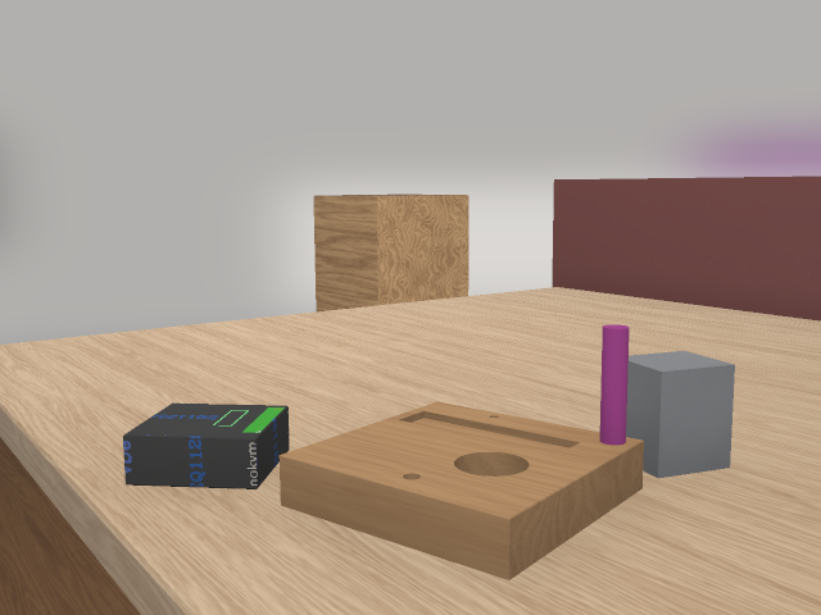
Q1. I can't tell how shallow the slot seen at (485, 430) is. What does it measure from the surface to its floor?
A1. 0.4 cm

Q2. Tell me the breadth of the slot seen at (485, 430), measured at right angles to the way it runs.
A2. 2.5 cm

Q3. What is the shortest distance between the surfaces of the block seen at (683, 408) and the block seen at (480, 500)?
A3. 2.1 cm

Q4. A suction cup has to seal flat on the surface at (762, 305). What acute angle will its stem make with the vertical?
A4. 89 deg

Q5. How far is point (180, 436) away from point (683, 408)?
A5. 28.5 cm

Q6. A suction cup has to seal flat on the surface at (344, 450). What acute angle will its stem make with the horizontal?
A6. 90 deg

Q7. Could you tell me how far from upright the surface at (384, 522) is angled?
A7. 0 deg

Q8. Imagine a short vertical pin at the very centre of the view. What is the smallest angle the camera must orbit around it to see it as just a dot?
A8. 82 deg

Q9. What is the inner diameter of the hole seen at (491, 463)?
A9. 3.8 cm

